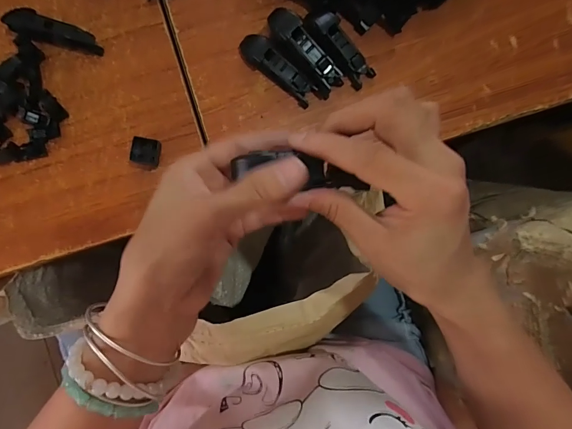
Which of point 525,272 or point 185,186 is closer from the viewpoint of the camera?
point 185,186

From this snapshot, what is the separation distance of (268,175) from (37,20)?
0.766 feet

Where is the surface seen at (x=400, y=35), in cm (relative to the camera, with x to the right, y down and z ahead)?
(9.5, -15.2, 31.6)

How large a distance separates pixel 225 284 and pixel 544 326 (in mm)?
267

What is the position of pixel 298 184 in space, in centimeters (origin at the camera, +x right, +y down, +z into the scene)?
(0.5, -1.5, 17.8)

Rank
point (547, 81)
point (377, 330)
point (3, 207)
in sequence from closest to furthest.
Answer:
point (3, 207), point (547, 81), point (377, 330)

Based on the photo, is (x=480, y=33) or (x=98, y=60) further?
(x=480, y=33)

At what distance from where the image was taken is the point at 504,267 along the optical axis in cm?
31.5

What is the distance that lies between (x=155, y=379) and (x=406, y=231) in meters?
0.16

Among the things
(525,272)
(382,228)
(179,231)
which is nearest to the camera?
(179,231)

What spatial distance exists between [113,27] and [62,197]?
0.14m

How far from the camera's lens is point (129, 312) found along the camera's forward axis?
0.562 feet

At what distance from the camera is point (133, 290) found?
0.553 ft

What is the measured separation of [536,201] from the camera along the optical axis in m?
0.43

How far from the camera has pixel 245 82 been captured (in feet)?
0.97

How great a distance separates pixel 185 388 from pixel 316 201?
24.8 cm

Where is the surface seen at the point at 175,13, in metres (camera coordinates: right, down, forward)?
(-0.091, -0.163, 0.286)

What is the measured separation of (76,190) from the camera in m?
0.28

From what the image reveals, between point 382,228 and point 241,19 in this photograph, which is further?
point 241,19

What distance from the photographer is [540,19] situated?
0.33m

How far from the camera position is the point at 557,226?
326mm

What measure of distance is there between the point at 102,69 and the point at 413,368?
1.354 feet

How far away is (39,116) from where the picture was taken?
0.27m
